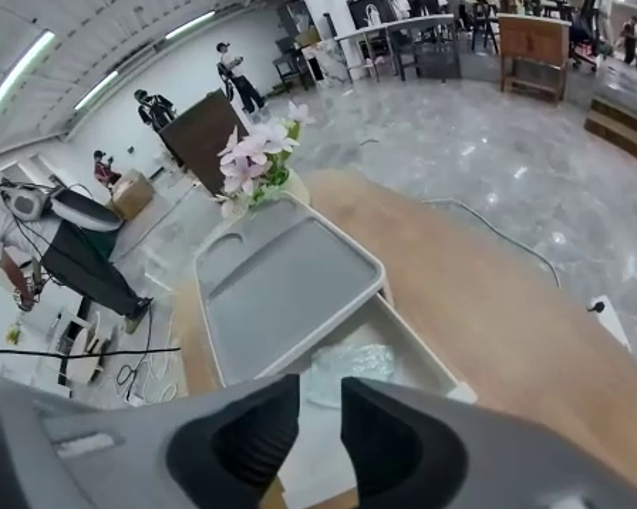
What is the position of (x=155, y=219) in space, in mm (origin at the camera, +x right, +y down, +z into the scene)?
(-2160, -493, 2446)

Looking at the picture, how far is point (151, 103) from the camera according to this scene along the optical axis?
8.049 feet

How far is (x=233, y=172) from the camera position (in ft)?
1.077

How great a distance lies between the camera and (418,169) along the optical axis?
1123 millimetres

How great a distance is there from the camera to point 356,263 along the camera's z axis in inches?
8.70

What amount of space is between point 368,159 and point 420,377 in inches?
55.91

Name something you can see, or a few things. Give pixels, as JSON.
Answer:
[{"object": "open box", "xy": [418, 350]}]

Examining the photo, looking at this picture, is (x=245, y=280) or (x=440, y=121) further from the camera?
(x=440, y=121)

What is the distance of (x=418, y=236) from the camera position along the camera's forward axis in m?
0.304

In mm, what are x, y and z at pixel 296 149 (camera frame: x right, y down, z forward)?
(-205, -987, 1922)

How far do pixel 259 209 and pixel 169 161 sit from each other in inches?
232.91

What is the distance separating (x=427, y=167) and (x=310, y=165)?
2.818 ft

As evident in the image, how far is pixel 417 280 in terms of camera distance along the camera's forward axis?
0.263m

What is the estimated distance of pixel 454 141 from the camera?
3.888 ft

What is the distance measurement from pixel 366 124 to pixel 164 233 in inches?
89.83

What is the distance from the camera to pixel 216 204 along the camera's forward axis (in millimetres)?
1848

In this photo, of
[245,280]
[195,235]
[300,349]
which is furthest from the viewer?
[195,235]

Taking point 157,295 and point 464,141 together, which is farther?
point 157,295
